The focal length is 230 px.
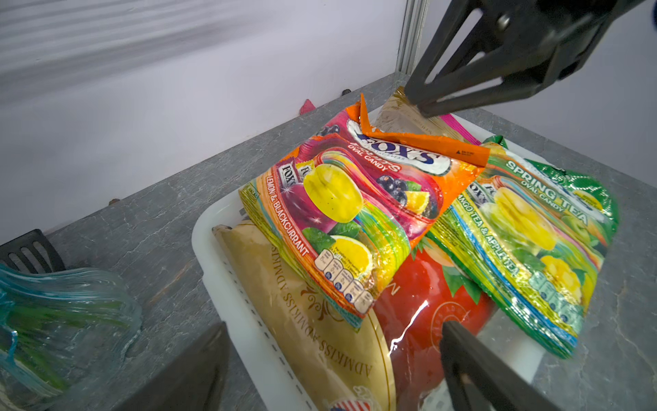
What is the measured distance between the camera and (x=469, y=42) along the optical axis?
130mm

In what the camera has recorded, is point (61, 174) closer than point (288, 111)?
Yes

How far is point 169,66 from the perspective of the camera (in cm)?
34.4

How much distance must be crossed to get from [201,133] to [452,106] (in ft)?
1.35

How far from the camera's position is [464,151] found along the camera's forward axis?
0.17 m

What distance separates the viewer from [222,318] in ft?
0.56

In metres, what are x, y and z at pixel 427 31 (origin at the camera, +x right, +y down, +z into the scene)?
(0.245, -0.409, 0.588)

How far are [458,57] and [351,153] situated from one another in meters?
0.09

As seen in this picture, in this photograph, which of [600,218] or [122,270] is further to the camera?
[122,270]

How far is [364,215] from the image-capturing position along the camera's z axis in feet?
0.51

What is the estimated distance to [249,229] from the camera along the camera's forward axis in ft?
0.61

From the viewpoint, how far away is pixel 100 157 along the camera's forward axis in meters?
0.34

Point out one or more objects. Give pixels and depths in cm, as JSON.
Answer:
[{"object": "orange bag", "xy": [355, 199], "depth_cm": 16.2}, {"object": "basket", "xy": [199, 245], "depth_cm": 20.5}]

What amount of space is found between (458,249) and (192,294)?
11.82 inches

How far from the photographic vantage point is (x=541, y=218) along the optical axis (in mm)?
190

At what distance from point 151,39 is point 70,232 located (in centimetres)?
28.7

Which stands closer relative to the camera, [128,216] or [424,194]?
[424,194]

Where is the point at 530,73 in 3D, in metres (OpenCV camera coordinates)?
(0.113, -0.069, 0.131)
